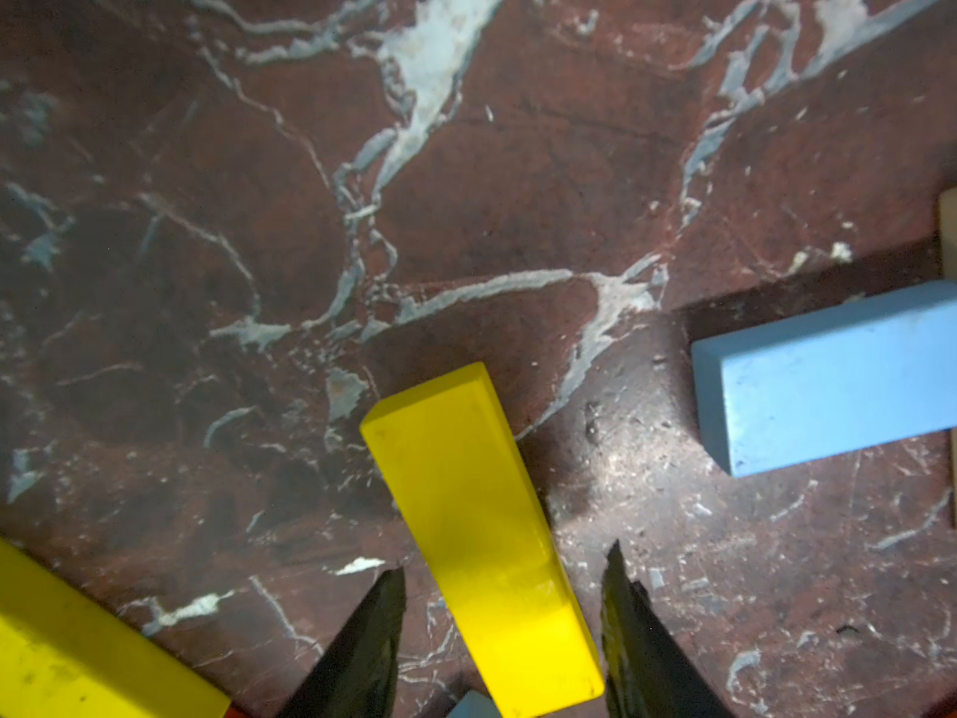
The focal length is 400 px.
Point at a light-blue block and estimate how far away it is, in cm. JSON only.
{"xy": [890, 367], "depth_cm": 8.6}
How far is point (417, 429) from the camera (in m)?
0.090
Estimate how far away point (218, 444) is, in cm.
10.7
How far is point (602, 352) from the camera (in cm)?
10.1
